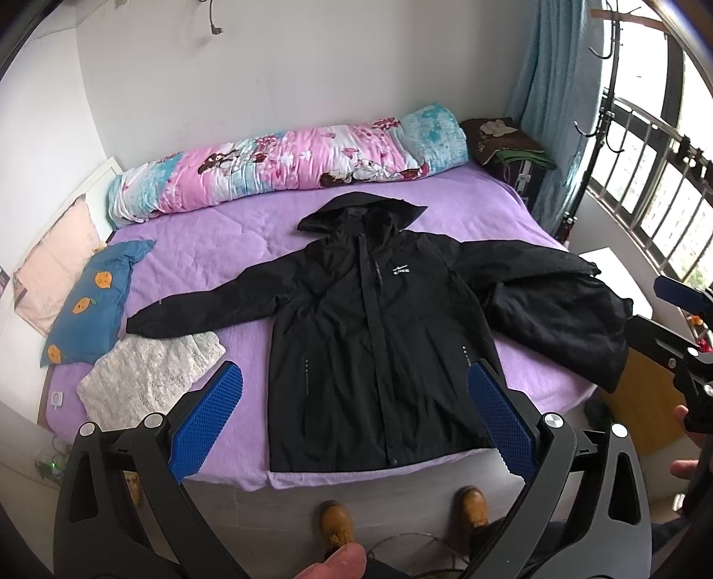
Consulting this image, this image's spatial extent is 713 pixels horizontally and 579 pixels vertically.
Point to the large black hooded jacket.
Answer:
(374,339)

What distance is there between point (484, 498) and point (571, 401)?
0.468 meters

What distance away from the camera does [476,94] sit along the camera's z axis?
3.881ft

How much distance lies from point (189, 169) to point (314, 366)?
3.647 feet

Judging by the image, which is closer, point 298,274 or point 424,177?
point 298,274

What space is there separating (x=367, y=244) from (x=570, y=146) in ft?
3.709

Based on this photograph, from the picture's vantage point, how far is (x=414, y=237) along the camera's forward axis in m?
0.914

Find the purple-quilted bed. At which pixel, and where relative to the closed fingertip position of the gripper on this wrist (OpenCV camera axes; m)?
(214, 250), offset (-0.547, -0.198, 0.848)

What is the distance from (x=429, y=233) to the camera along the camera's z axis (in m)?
0.936

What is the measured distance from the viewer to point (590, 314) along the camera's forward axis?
1.849ft

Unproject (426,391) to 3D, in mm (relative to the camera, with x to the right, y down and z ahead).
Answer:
(162, 222, 573)

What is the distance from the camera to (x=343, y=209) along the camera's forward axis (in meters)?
0.995

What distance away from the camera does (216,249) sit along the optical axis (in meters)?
0.979

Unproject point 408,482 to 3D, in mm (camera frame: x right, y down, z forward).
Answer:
(191, 672, 789)

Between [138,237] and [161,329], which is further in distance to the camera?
[138,237]

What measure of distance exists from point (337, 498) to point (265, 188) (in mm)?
1293

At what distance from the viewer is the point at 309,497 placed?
0.759m

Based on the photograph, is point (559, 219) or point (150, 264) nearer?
point (150, 264)

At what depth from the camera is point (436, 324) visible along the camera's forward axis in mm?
704

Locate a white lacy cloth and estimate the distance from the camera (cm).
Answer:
(147, 379), 55.7 cm
